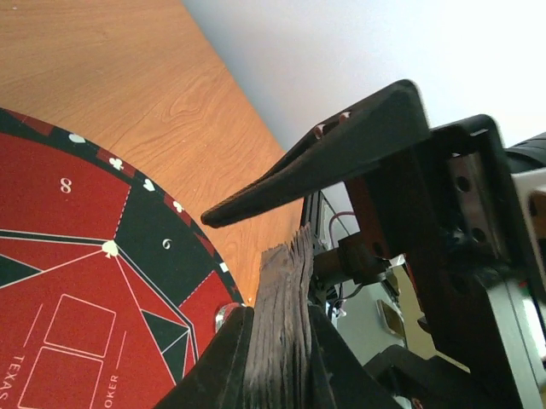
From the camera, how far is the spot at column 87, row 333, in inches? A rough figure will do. about 10 inches
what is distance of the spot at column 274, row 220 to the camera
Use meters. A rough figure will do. about 0.60 meters
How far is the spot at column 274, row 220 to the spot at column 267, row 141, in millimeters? about 210 millimeters
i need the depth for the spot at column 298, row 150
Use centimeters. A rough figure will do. about 14 centimeters
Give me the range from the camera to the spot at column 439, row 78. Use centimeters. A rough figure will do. about 69 centimeters
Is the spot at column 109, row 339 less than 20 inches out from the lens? yes
